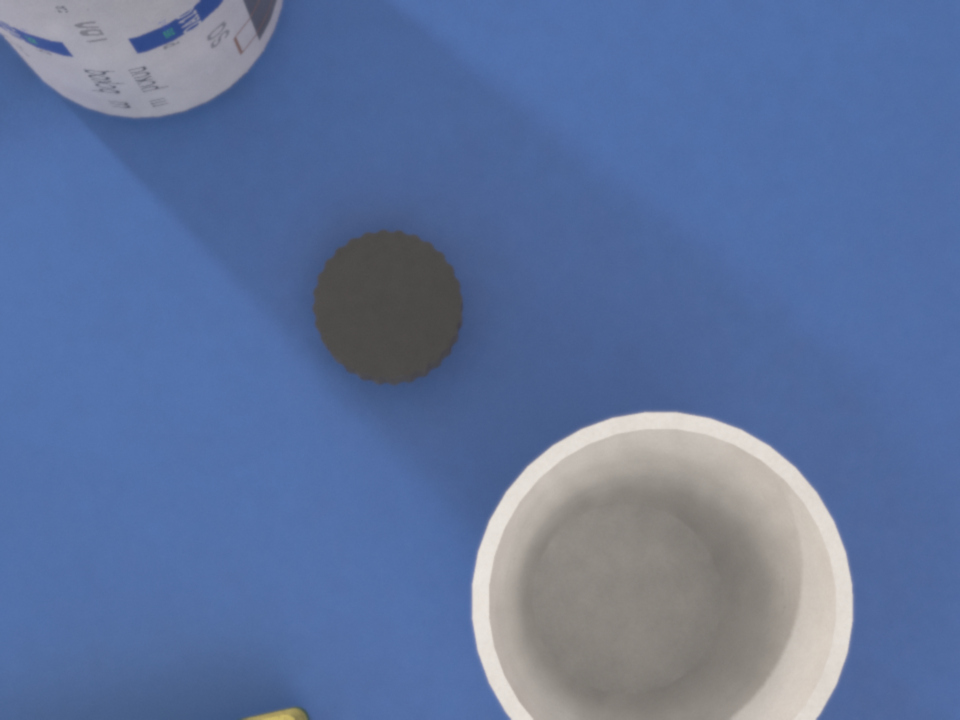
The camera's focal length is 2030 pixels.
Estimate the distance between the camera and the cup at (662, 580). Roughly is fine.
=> 46 cm
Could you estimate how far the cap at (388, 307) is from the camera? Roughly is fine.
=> 45 cm
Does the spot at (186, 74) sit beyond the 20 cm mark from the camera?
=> yes
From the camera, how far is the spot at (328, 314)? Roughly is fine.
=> 45 cm
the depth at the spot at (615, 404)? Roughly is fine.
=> 46 cm
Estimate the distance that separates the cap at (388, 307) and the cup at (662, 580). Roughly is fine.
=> 9 cm
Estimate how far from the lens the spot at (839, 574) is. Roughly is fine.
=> 37 cm
